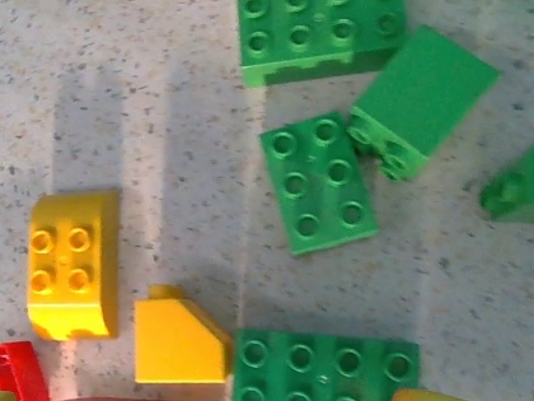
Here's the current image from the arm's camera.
Considering only horizontal position, should the yellow rounded brick seen at [75, 262] be moved right or left to be centred in the frame?
Answer: right
Fingers open to 0.08 m. Is one of the loose legos narrow enough for them?
Answer: yes
The loose legos is the target. Which way does the yellow sloped brick seen at [178, 341] have to move in the image to reach it, right or left?
Answer: right
Horizontally in the photo, is the path from the yellow rounded brick seen at [75, 262] to the green two-by-four brick seen at [326, 377] to the right or to the left?
Answer: right
Compared with 0.02 m, is the yellow rounded brick seen at [75, 262] wider?
Answer: yes
Relative to the photo, should the yellow sloped brick seen at [178, 341] be pushed down or up so it arrives at the loose legos?
Answer: up
